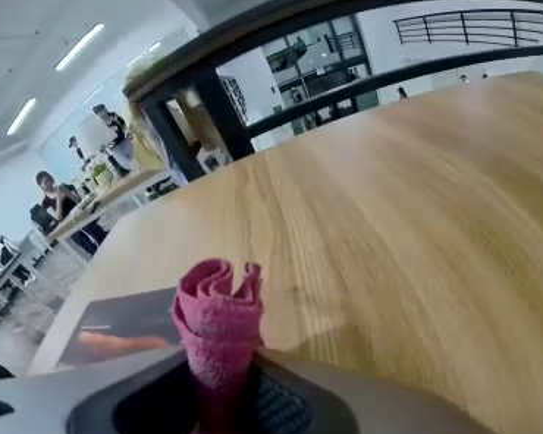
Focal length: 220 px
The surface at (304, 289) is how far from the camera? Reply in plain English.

The surface at (304, 289) has a depth from the camera of 6.5 inches.

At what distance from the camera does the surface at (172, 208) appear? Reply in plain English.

Seen from the camera, the surface at (172, 208) lies at a depth of 15.2 inches.

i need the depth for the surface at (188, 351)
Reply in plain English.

The camera is separated from the surface at (188, 351) by 2.8 inches.

